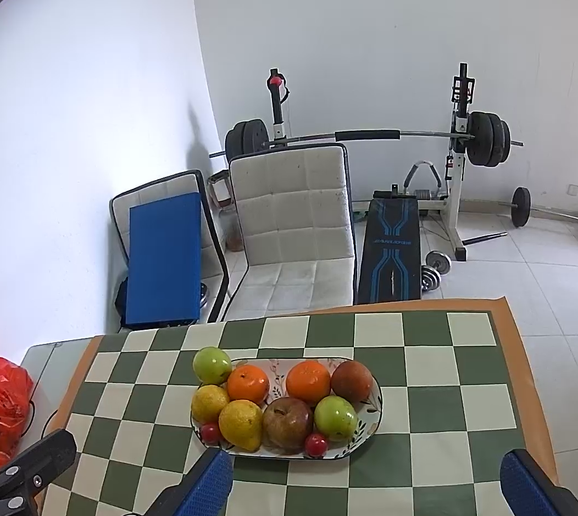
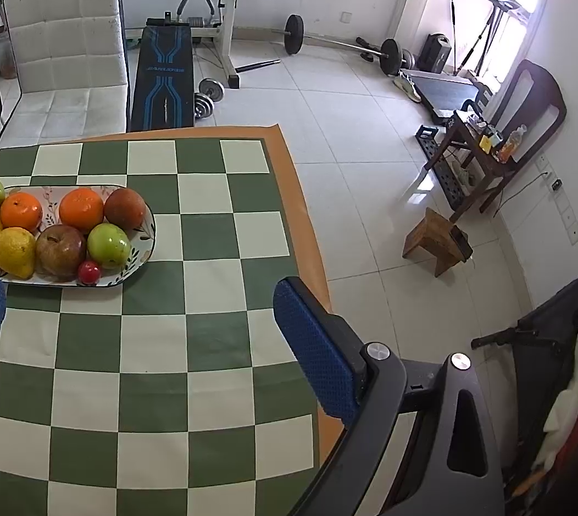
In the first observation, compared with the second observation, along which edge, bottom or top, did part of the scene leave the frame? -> bottom
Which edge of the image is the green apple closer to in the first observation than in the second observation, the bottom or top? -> bottom
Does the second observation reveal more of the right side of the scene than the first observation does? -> yes
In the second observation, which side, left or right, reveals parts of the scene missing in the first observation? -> right
